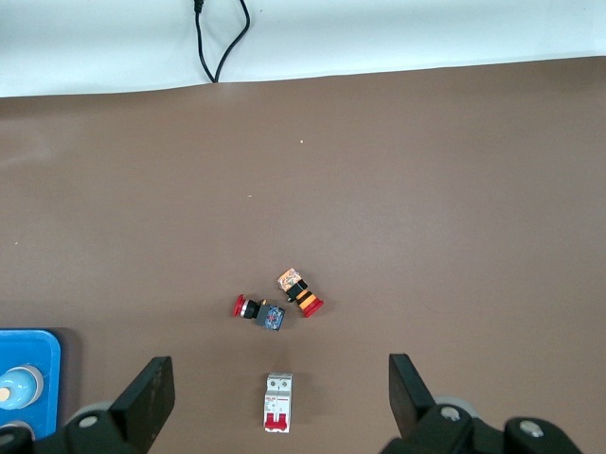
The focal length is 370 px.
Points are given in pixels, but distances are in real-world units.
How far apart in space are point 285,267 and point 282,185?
5.37 inches

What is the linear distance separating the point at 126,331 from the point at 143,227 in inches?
6.83

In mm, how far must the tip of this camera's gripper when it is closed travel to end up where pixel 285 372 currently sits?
456

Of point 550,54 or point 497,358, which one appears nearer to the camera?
point 497,358

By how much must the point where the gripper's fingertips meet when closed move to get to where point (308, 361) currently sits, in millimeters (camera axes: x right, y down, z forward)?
(16, 155, 424)

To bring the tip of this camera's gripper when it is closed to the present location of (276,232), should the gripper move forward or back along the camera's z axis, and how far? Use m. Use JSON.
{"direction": "forward", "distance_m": 0.447}

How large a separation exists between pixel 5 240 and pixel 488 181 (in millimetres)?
825

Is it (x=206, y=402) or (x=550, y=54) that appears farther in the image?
(x=550, y=54)

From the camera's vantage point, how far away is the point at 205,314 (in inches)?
23.54

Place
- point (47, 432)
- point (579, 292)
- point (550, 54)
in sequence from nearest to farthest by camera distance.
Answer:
point (47, 432), point (579, 292), point (550, 54)

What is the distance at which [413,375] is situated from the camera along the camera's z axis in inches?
5.02

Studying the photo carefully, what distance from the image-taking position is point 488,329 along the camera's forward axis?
23.11 inches

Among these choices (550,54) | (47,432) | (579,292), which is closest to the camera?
(47,432)

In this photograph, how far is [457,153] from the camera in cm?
61.9

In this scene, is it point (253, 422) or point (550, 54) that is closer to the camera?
point (253, 422)

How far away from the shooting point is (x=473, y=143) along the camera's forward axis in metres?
0.620

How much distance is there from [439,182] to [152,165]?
489 mm

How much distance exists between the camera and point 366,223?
0.609 meters

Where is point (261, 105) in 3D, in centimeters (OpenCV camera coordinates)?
(-7.5, -21.4, 63.6)

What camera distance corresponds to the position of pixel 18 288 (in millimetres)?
609

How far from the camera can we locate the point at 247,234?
24.06 inches

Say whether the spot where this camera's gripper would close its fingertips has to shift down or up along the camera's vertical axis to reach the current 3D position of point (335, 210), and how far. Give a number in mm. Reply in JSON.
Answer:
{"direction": "up", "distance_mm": 90}

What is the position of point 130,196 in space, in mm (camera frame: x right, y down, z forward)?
(-298, -55, 622)

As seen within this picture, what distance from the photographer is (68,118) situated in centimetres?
64.0

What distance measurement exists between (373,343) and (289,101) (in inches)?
16.98

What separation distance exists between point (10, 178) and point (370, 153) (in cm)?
62.4

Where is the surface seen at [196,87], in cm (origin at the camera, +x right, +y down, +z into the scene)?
(-19.1, -24.8, 64.2)
